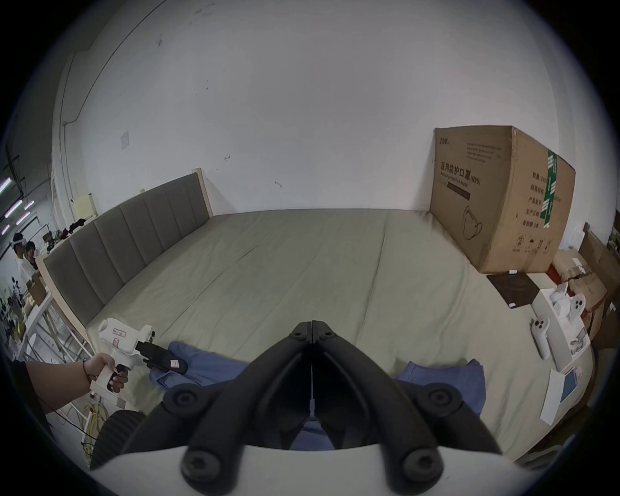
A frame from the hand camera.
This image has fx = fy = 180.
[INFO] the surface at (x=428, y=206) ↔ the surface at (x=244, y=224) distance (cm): 111
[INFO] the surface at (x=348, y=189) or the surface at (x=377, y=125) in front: surface at (x=377, y=125)
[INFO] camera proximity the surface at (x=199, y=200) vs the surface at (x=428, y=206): surface at (x=428, y=206)
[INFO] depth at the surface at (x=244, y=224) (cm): 101
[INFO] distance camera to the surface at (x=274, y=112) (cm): 85
